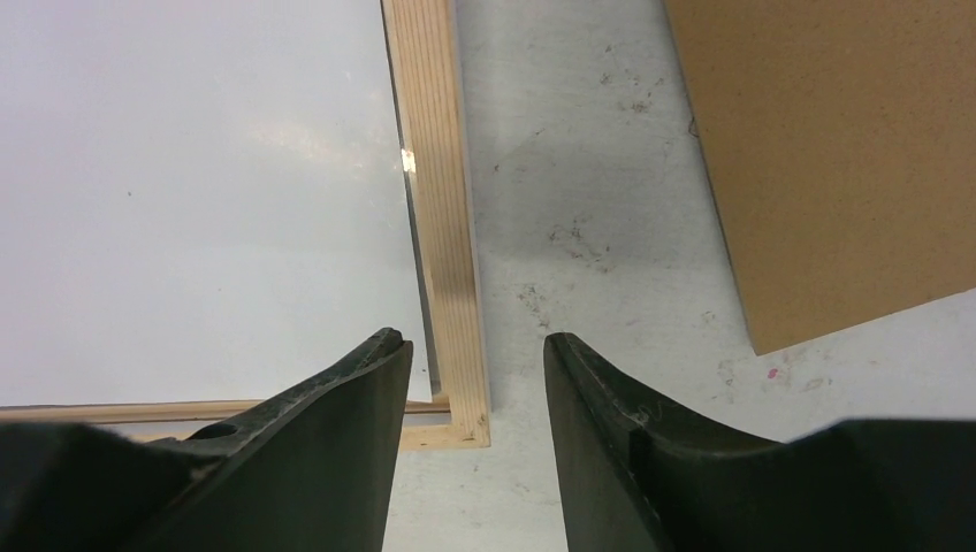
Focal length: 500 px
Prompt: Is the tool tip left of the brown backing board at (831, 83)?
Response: yes

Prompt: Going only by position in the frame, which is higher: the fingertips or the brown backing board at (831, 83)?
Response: the brown backing board at (831, 83)

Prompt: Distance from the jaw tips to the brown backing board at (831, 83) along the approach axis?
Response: about 6.2cm

